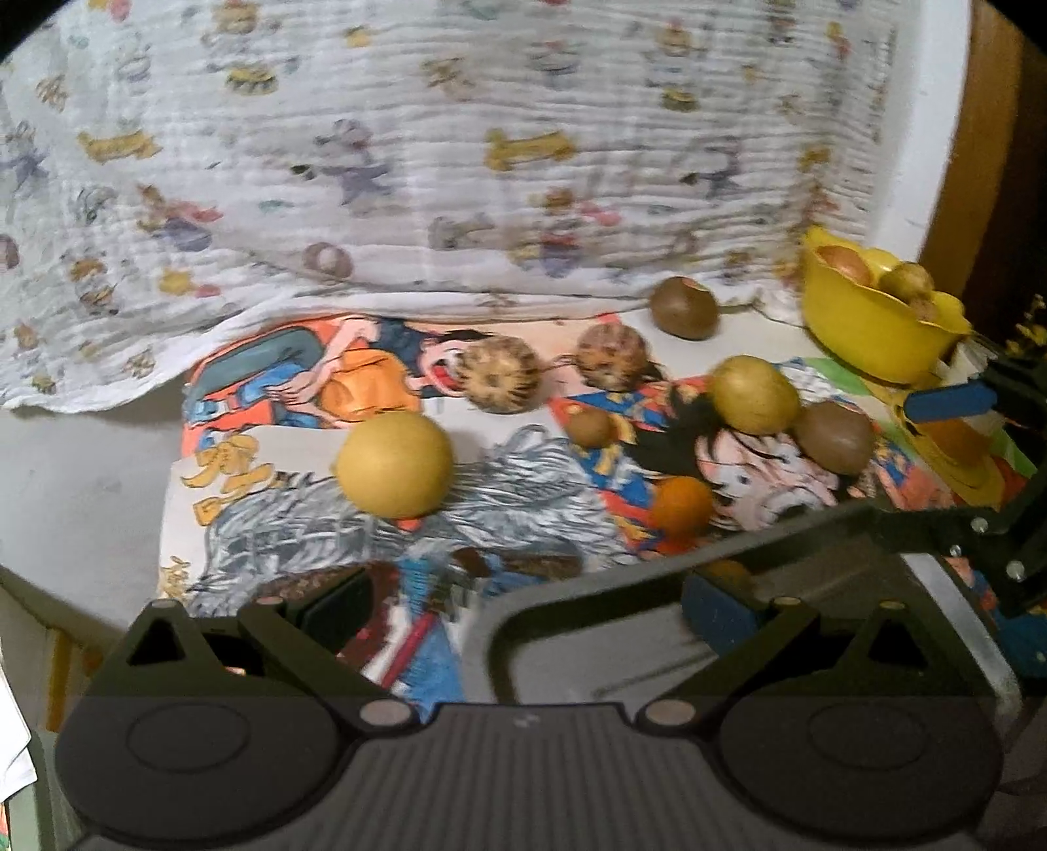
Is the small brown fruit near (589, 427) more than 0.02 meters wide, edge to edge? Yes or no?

Yes.

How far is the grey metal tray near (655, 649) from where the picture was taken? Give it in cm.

20.7

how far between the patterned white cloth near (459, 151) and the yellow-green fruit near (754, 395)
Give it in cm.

26.0

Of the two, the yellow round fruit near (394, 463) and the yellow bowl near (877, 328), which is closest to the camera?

yellow round fruit

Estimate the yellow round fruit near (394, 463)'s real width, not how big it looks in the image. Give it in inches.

2.4

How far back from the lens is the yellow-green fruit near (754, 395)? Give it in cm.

29.8

